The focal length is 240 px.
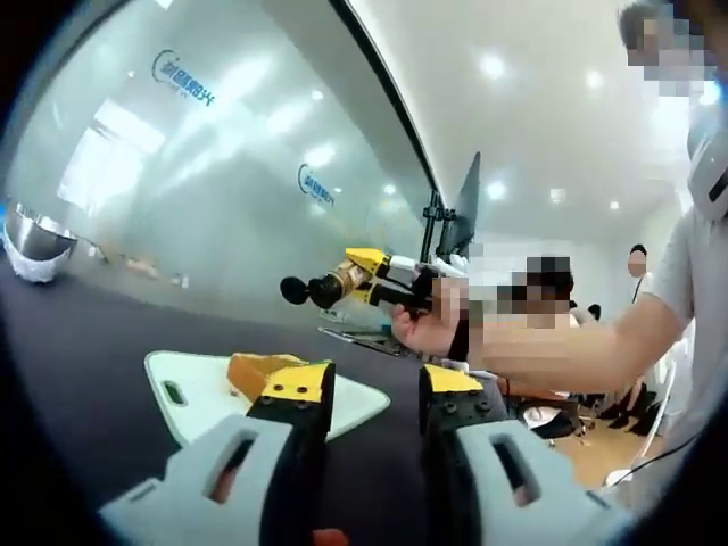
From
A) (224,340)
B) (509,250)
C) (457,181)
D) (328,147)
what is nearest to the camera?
(224,340)

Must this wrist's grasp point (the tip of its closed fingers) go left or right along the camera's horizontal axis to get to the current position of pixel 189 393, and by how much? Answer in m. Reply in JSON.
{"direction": "left", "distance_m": 0.168}

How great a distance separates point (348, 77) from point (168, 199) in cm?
102.5

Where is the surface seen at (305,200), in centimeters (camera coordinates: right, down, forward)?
(-24.7, -23.6, 87.1)

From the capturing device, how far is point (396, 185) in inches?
63.56

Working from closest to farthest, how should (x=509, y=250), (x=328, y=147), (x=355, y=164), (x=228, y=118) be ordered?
(x=228, y=118), (x=328, y=147), (x=355, y=164), (x=509, y=250)

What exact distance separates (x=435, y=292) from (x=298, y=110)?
82.6 centimetres

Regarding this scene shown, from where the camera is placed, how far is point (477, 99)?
129.3 cm

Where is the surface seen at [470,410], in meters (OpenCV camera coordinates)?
(0.034, 0.051, 0.066)

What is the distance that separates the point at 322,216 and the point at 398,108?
116.5cm

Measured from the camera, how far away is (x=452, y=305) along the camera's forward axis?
27.8cm

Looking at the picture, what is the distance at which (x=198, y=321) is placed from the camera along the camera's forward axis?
0.425 m

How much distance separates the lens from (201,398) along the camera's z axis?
15.6 cm

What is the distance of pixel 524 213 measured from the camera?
8.113ft

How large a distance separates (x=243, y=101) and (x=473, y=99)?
4.968 ft

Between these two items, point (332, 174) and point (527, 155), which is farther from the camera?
point (527, 155)

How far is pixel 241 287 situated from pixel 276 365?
0.512 meters

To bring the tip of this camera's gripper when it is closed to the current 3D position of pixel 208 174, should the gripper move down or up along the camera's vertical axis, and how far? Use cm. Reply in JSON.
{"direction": "up", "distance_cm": 28.8}

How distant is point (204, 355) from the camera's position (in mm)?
262

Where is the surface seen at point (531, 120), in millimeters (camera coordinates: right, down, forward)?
(1213, -1072, 1261)

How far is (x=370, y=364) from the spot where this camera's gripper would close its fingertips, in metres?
0.452

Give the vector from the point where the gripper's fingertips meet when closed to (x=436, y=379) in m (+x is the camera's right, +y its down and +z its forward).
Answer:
(0.030, -0.002, -0.035)

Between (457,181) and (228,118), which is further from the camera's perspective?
(457,181)

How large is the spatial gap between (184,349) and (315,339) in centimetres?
46.4

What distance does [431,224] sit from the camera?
108.5 cm

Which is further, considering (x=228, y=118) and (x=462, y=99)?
(x=462, y=99)

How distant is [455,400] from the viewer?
0.073 m
